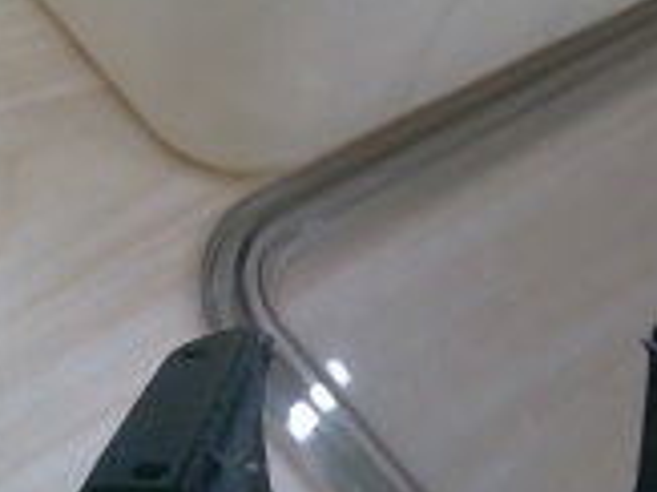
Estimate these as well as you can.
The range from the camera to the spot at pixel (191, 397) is three inches.
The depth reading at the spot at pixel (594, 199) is nine inches.
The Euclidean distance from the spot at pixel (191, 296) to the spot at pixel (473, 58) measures four inches.
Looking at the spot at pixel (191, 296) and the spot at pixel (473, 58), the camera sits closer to the spot at pixel (191, 296).
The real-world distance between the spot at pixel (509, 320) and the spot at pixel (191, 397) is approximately five inches.
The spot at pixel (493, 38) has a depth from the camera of nine inches.
